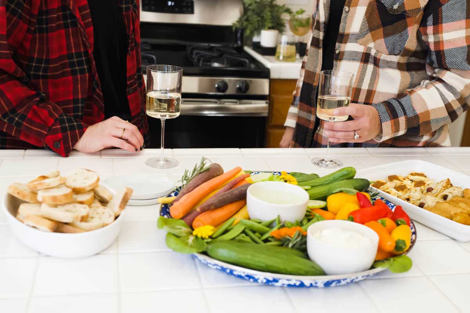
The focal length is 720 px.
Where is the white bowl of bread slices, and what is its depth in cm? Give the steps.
Location: (65, 213)
Edges: (4, 211), (122, 215)
Size in the image = sqrt((122 - 4)**2 + (215 - 211)**2) = 118 px
True size ~ 21.0 cm
Distance from the camera = focal length * true size / size in the image = 720 * 21.0 / 118 = 128.1 cm
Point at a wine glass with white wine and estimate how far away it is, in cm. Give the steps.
Location: (163, 104)
Edges: (161, 168), (164, 65)
Size in the image = sqrt((164 - 161)**2 + (168 - 65)**2) = 103 px
True size ~ 24.7 cm
Distance from the camera = focal length * true size / size in the image = 720 * 24.7 / 103 = 172.7 cm
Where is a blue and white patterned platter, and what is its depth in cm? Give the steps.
Location: (282, 277)
Edges: (193, 254), (409, 250)
Size in the image = sqrt((409 - 193)**2 + (254 - 250)**2) = 216 px
True size ~ 37.3 cm
Distance from the camera = focal length * true size / size in the image = 720 * 37.3 / 216 = 124.3 cm
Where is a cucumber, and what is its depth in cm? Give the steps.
Location: (263, 258)
Edges: (207, 247), (322, 270)
Size in the image = sqrt((322 - 207)**2 + (270 - 247)**2) = 117 px
True size ~ 20.5 cm
Distance from the camera = focal length * true size / size in the image = 720 * 20.5 / 117 = 126.2 cm
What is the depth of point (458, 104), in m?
2.017
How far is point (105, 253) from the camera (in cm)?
132.9
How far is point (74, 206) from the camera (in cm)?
128.6
